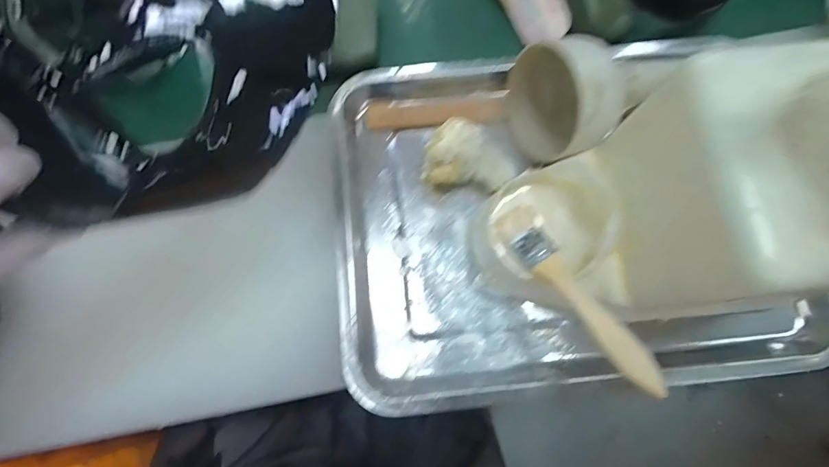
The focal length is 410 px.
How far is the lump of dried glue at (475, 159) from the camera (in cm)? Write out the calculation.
Edge pixels: (421, 171), (518, 172)
Physical size ≈ 8.3 cm
Size in the image = √((518 - 421)² + (172 - 171)²) = 97 px
Depth = focal length · physical size / size in the image = 410 · 8.3 / 97 = 35.1 cm
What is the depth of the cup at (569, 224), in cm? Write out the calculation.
Edge pixels: (468, 232), (617, 232)
Physical size ≈ 11.4 cm
Size in the image = 617 - 468 = 149 px
Depth = focal length · physical size / size in the image = 410 · 11.4 / 149 = 31.4 cm
